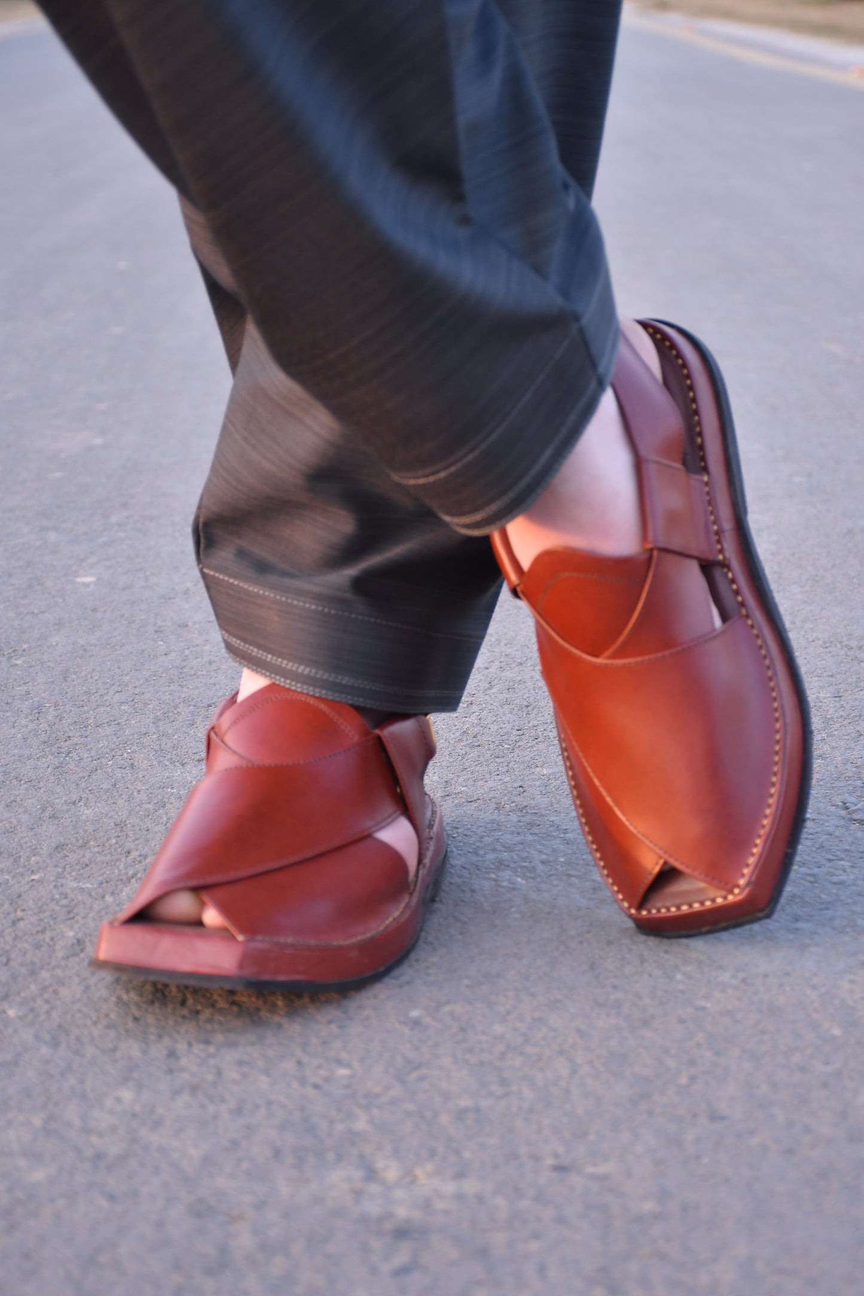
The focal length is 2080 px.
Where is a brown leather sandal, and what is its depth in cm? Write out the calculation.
Location: (674, 673)
Edge pixels: (648, 320), (695, 932)
Size in the image = sqrt((695 - 648)^2 + (932 - 320)^2) = 614 px
Physical size ≈ 25.6 cm
Distance from the camera = focal length * physical size / size in the image = 2080 * 25.6 / 614 = 86.7 cm
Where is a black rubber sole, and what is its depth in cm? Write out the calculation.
Location: (775, 621)
Edge pixels: (687, 330), (769, 916)
Size in the image = sqrt((769 - 687)^2 + (916 - 330)^2) = 592 px
Physical size ≈ 25.4 cm
Distance from the camera = focal length * physical size / size in the image = 2080 * 25.4 / 592 = 89.2 cm
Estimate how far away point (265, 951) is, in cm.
84.4
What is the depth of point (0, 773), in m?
1.06
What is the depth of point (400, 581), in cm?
91.7
